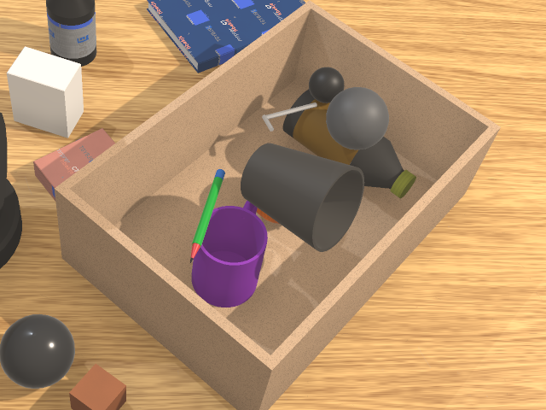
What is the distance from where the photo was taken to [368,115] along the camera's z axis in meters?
0.889

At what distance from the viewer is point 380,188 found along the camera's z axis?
98.9cm

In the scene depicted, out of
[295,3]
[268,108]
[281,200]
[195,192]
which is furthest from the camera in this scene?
[295,3]

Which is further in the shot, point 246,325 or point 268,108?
point 268,108

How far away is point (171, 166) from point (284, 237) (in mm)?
144

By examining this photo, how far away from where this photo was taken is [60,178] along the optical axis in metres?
0.908

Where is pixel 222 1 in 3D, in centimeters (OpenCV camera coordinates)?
(-6.6, -26.3, 111.5)

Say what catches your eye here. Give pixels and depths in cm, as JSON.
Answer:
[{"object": "ball", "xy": [37, 351], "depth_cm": 75.3}, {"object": "cube", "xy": [98, 391], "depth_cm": 76.8}]

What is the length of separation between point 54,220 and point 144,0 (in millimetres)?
359

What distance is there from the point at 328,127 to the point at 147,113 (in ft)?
0.751

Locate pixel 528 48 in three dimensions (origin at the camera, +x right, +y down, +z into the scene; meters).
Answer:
(0.346, -0.212, 1.170)

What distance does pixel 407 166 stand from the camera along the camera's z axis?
3.328 feet

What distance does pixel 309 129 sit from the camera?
96.6 centimetres

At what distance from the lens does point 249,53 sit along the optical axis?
36.25 inches

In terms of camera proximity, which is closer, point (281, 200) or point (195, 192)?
point (281, 200)

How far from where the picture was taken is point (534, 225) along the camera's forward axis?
0.993 meters

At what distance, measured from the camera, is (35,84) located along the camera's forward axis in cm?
91.4

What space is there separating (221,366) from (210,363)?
0.017 metres
